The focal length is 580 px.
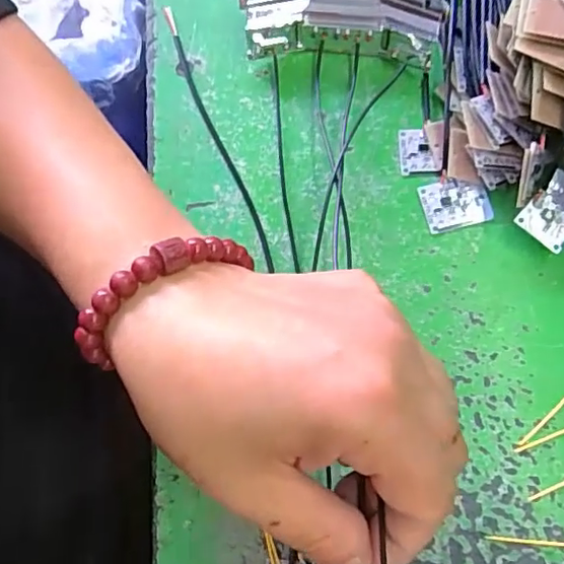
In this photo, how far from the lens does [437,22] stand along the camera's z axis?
28.6 cm

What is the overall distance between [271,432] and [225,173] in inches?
6.89

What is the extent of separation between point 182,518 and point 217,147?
7.09 inches

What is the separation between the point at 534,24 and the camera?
0.248 m

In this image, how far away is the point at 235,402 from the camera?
0.157m

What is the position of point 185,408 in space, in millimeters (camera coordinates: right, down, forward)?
(-27, 36, 164)

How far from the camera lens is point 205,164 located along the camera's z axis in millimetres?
301

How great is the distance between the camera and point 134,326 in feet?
0.558

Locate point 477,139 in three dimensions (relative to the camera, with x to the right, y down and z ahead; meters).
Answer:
(0.093, -0.067, 0.272)

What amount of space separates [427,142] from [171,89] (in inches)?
5.37

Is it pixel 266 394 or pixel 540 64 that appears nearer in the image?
pixel 266 394

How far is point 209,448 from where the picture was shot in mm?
162

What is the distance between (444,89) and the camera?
0.293 metres

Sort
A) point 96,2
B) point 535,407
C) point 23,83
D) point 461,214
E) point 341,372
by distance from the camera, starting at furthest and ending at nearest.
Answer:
1. point 96,2
2. point 461,214
3. point 535,407
4. point 23,83
5. point 341,372

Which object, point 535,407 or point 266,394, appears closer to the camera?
point 266,394

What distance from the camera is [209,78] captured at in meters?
0.311

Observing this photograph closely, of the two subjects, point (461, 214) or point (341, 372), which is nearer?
point (341, 372)

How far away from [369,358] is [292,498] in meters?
0.049

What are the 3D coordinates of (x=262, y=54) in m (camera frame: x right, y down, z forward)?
(-0.010, -0.119, 0.309)

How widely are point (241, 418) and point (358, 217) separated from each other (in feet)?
0.504

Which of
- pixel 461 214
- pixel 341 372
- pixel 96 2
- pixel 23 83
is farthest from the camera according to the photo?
pixel 96 2

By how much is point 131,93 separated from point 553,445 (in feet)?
0.967

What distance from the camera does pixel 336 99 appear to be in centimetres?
30.2
